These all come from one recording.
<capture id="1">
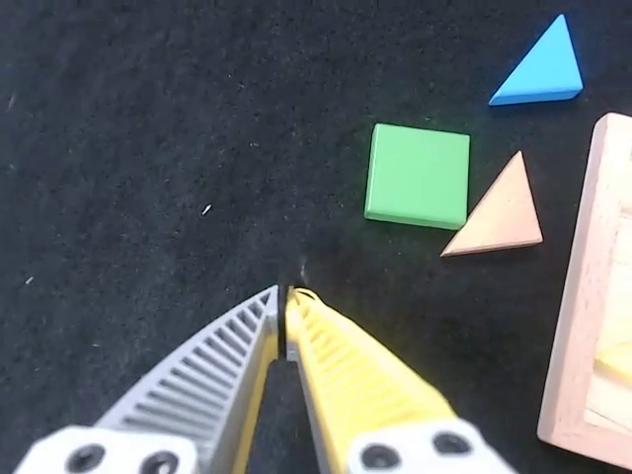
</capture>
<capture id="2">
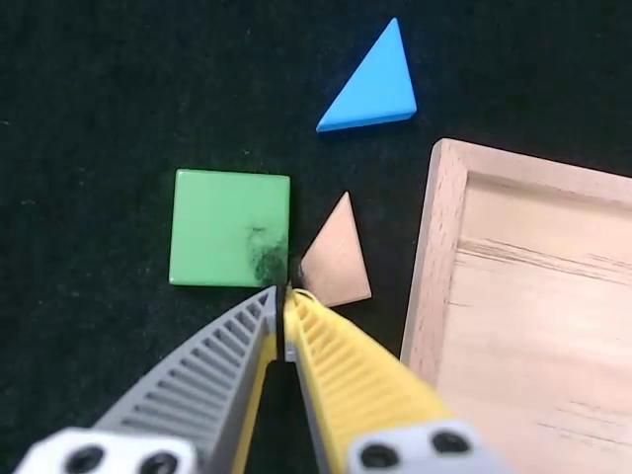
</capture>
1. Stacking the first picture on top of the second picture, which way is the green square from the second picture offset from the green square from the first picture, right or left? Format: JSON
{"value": "left"}
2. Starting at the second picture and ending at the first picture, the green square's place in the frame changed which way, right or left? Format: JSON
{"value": "right"}
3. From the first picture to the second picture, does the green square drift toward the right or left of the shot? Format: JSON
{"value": "left"}
